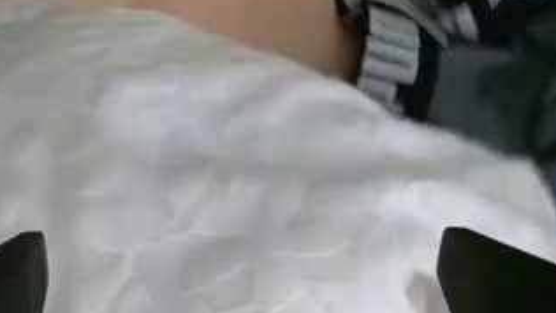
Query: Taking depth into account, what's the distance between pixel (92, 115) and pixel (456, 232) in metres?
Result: 0.103 m
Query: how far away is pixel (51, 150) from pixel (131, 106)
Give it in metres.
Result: 0.026 m
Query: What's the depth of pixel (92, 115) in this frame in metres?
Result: 0.160 m
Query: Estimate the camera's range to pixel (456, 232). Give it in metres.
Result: 0.109 m
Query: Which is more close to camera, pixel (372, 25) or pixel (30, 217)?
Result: pixel (30, 217)
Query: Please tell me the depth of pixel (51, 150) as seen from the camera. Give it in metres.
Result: 0.155 m
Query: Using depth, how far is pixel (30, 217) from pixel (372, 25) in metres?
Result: 0.183 m
